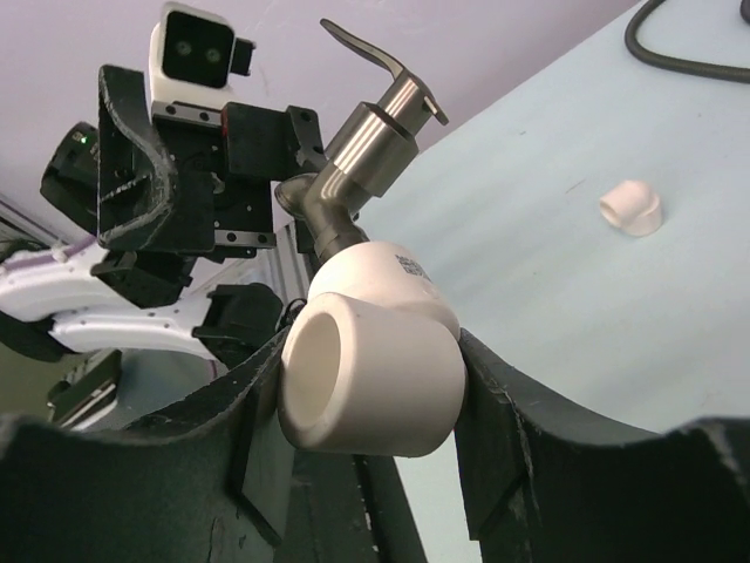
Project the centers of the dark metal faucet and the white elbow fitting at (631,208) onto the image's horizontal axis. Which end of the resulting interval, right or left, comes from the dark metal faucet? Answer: left
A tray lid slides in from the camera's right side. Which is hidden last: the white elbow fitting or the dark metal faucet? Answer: the dark metal faucet
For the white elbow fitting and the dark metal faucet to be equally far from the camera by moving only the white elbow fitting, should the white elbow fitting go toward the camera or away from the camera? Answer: toward the camera
